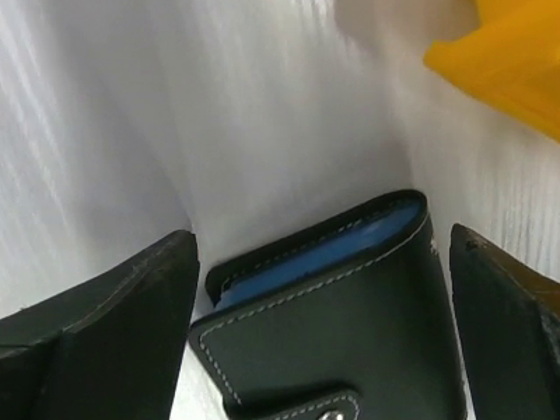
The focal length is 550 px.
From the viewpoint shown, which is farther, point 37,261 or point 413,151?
point 413,151

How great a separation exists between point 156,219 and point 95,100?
1.38 inches

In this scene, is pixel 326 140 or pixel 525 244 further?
pixel 525 244

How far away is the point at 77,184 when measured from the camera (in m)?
0.135

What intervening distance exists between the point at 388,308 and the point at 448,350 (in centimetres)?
4.0

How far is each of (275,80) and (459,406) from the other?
0.142 metres

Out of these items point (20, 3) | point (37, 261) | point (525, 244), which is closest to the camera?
point (20, 3)

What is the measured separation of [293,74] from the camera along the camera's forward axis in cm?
13.9

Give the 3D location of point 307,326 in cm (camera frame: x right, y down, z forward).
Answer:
(0.8, 3.3, 15.8)

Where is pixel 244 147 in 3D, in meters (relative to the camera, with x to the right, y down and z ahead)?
(-0.009, -0.017, 0.145)

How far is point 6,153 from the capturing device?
12.7 centimetres

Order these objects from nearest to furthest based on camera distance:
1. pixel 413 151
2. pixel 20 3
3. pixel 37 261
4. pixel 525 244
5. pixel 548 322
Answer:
pixel 548 322, pixel 20 3, pixel 37 261, pixel 413 151, pixel 525 244

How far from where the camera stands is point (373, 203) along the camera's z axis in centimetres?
16.4

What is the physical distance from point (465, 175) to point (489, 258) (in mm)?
66

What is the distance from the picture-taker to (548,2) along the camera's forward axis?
0.099 m

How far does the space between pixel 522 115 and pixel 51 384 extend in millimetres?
118

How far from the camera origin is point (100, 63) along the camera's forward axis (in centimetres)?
12.4

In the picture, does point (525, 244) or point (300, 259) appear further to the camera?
point (525, 244)

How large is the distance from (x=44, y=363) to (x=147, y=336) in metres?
0.040

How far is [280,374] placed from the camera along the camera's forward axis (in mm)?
165

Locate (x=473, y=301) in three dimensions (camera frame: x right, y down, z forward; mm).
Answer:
(44, 21, 122)

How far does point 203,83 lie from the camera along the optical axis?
13.3 cm

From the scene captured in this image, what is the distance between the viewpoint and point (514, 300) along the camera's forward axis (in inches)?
3.74
